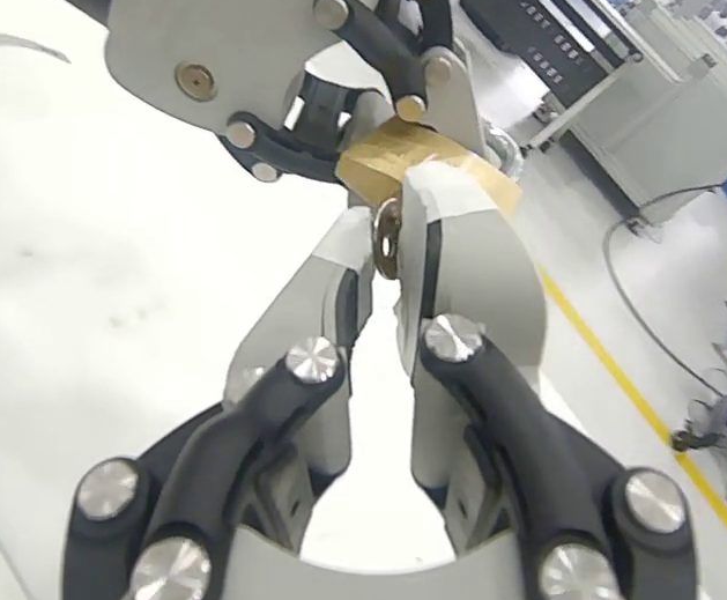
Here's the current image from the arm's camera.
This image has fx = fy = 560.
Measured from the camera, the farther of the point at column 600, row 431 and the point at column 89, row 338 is the point at column 600, row 431.
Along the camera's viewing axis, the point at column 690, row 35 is 8.1 ft out.
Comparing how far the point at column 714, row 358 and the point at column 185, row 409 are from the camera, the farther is the point at column 714, row 358.
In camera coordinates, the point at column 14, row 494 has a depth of 0.9 ft.
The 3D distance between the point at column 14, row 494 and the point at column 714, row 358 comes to 10.0 ft.
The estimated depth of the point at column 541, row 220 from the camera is 8.0 ft.
